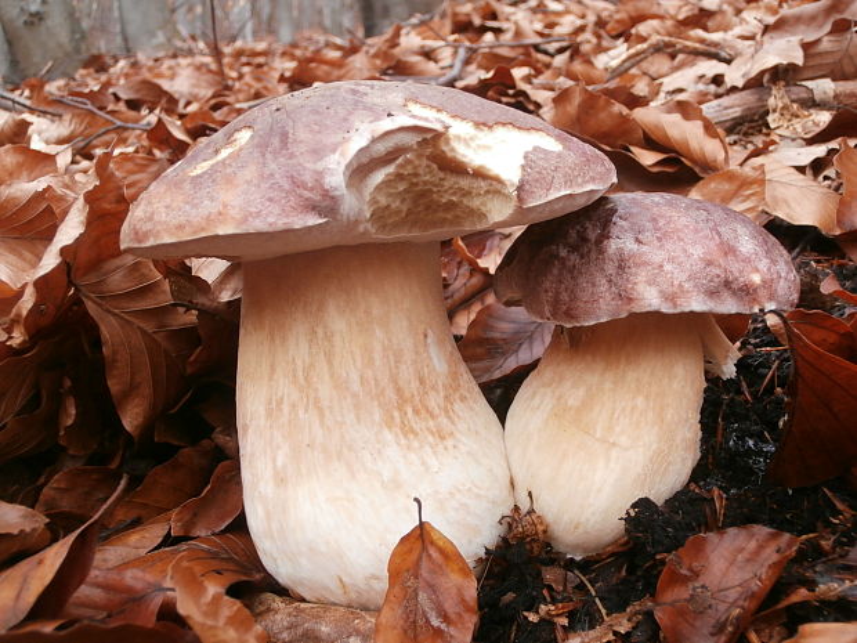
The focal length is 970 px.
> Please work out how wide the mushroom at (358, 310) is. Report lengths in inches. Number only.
6.1
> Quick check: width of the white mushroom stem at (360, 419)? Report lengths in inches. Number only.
3.0
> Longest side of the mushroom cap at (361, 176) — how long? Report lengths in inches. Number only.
5.0
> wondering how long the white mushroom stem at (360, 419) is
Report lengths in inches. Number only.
4.3
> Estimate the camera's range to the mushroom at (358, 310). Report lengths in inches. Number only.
11.7
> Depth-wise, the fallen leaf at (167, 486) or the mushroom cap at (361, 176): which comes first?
mushroom cap
